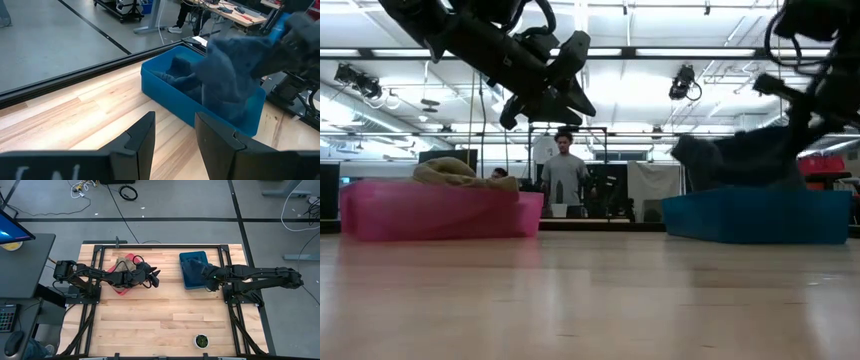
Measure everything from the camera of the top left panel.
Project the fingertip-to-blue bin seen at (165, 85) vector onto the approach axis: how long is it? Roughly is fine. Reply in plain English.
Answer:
Roughly 21 cm.
